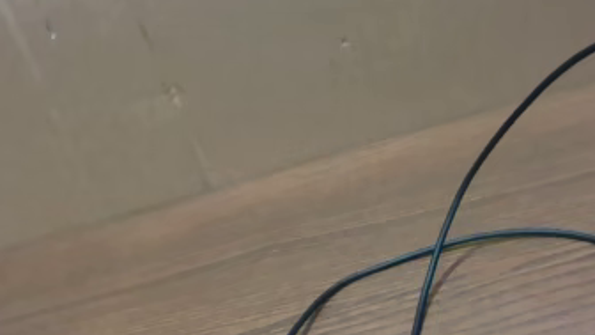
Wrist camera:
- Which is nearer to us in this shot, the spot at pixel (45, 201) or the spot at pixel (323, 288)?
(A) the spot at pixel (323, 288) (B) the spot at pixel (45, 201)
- A
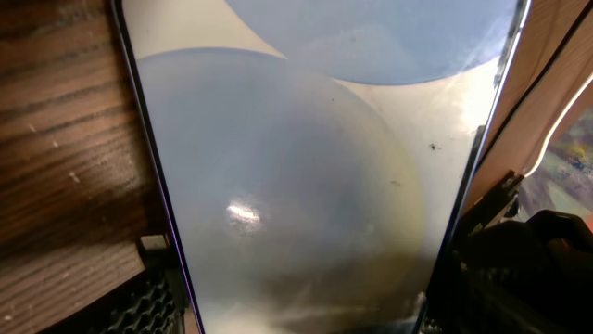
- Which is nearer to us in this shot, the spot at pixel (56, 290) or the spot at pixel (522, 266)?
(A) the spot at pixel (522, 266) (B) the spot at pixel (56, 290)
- B
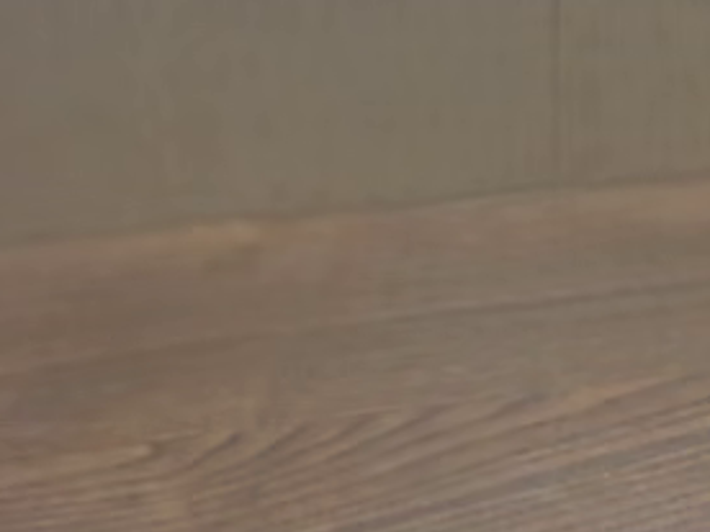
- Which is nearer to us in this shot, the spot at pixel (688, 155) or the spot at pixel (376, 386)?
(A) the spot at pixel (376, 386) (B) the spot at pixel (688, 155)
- A
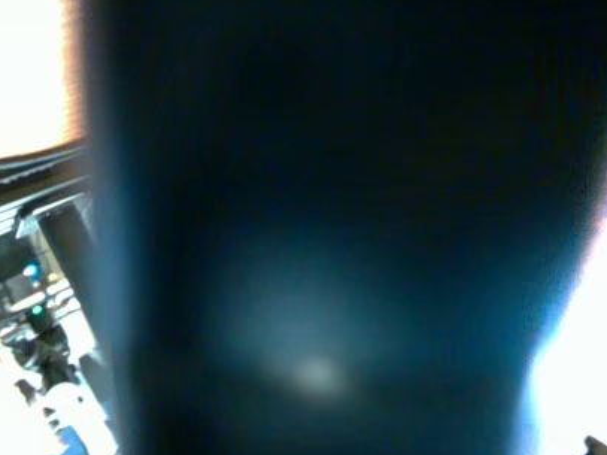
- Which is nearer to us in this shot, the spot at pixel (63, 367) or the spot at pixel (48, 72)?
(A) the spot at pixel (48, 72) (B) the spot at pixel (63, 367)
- A
